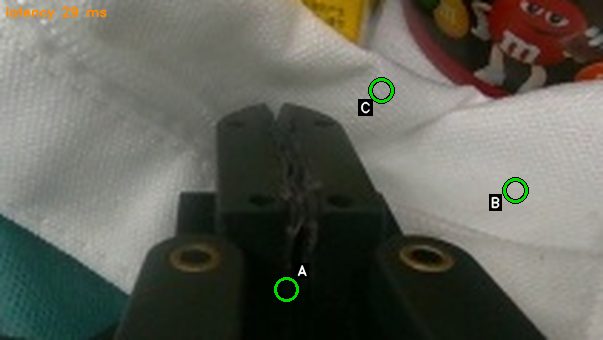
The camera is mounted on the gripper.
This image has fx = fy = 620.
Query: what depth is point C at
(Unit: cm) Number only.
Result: 10.4
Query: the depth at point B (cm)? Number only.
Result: 10.2
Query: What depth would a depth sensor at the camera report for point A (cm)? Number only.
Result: 7.3
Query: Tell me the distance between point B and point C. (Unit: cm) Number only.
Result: 2.6
